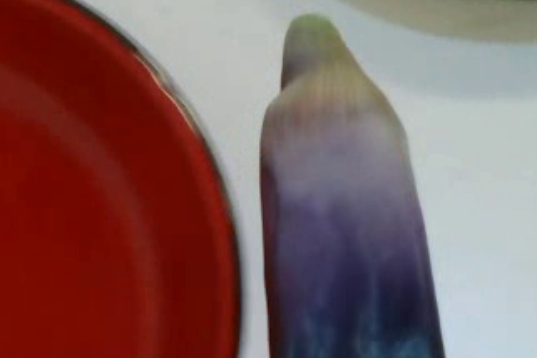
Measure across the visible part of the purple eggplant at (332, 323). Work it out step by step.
Physical size ~ 2.4 cm
Opposite edges: (270, 331), (438, 310)
Apparent size = sqrt((438 - 270)**2 + (331 - 310)**2) = 169 px
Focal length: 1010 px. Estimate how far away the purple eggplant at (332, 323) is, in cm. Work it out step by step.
Distance from the camera = focal length * physical size / apparent size = 1010 * 2.4 / 169 = 14.3 cm
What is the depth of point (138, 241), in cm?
34.9
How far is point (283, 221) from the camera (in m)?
0.15
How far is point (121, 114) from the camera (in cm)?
34.3
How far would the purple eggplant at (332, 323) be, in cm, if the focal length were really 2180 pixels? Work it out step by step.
Distance from the camera = focal length * physical size / apparent size = 2180 * 2.4 / 169 = 31.0 cm
